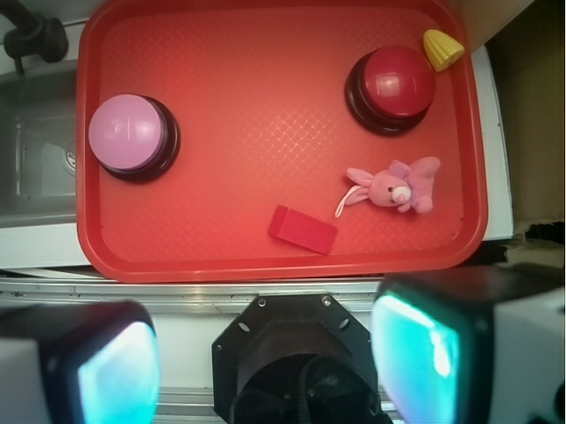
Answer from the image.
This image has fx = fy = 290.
> What depth does the camera see the red-topped button at pixel (x=393, y=84) at? Answer in inches.
10.4 inches
> How far is the red tray at pixel (x=265, y=269) from where the picture was taken? Answer in inches.
11.0 inches
> Can you estimate how far the pink plush animal at pixel (x=393, y=187) is from the red-topped button at pixel (x=393, y=84)? Answer in inches.
3.8 inches
